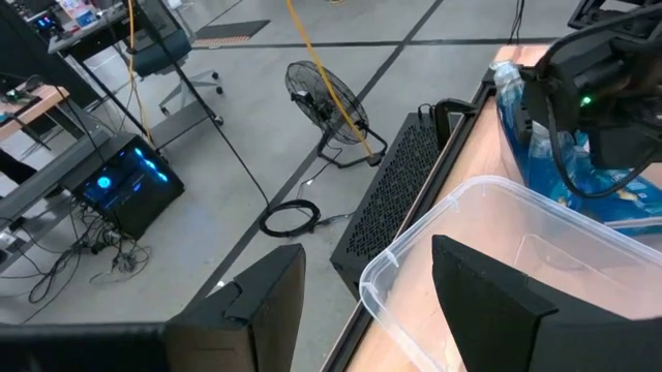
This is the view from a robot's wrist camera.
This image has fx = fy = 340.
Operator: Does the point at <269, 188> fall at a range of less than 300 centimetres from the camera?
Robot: yes
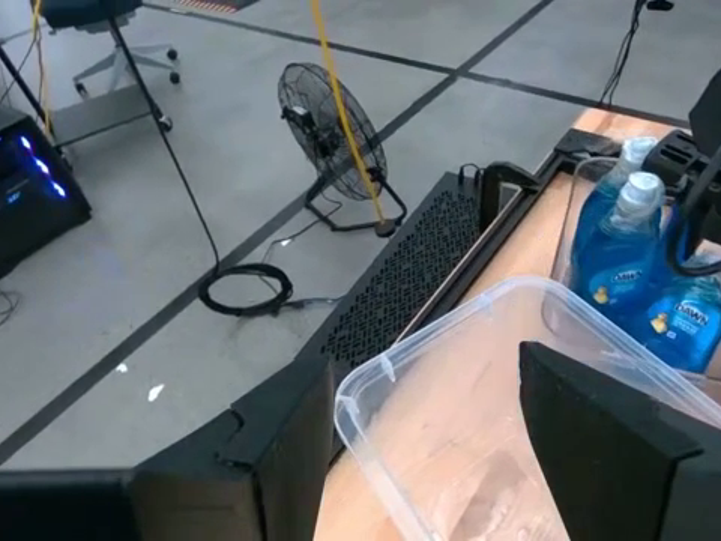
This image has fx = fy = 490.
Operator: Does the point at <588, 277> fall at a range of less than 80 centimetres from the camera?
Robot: yes
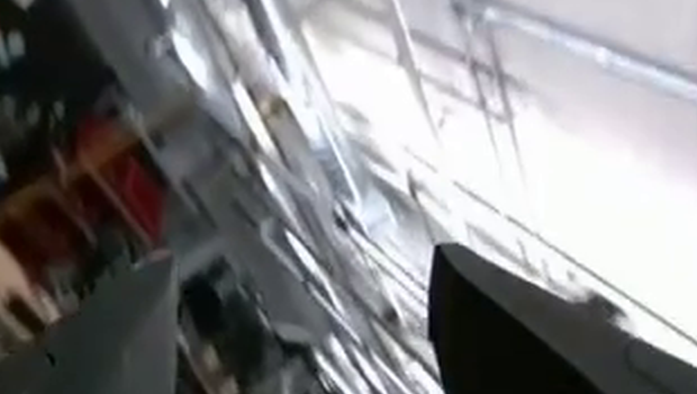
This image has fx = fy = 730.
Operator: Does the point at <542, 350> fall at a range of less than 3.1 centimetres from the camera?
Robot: no
